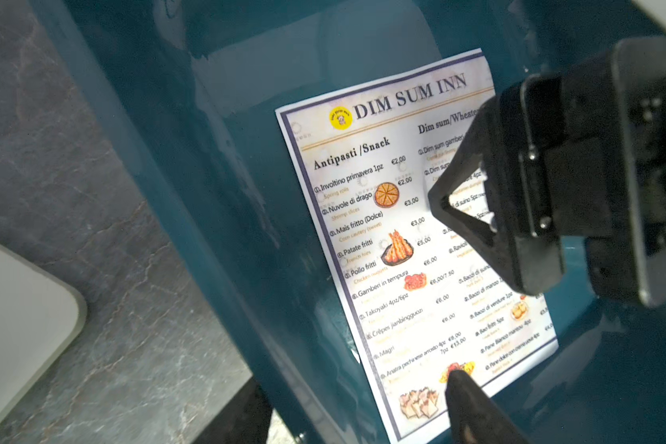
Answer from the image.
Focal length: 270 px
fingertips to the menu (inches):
3.8
